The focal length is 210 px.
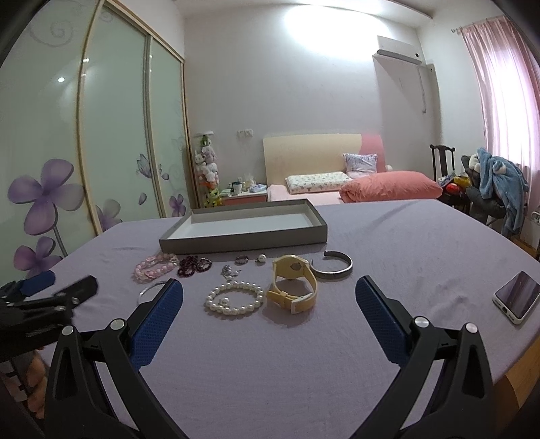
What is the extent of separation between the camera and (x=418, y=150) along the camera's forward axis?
2.235m

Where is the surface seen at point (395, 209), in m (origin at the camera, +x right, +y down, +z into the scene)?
(0.342, -0.027, 0.496)

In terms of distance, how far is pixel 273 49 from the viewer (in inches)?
74.98

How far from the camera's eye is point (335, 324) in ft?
0.630

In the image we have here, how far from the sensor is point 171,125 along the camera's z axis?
1.824 metres

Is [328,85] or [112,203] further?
[328,85]

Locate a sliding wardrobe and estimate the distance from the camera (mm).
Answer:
(111,135), 963 mm

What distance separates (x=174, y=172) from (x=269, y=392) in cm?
210.2

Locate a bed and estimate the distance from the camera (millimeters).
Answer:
[354, 187], 1346 millimeters

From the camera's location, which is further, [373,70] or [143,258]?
[373,70]

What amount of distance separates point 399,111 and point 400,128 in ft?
0.815

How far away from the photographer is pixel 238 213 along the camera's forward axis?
55.7cm

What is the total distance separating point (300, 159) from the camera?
7.455 feet

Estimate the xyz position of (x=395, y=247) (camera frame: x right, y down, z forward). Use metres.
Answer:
(0.223, 0.050, 0.320)

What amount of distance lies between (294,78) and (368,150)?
1225 millimetres

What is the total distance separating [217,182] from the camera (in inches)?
89.81

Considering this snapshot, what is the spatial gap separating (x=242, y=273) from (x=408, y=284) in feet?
0.792

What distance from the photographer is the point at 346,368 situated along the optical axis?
13.7 centimetres

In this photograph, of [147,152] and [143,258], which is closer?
[143,258]
